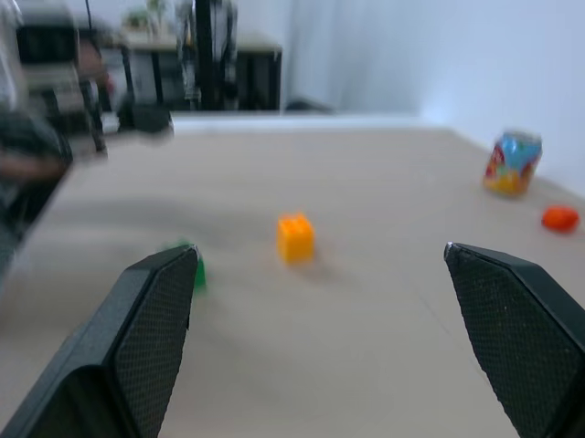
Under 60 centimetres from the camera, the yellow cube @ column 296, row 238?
Yes.
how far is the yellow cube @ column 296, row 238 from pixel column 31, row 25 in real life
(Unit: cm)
Around 25.5 centimetres.
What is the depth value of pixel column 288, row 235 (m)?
Around 0.341 metres.
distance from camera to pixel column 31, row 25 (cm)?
Around 24.2 centimetres.
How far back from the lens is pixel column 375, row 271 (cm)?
Around 35.9 centimetres.
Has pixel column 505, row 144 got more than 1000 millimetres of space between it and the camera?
No.
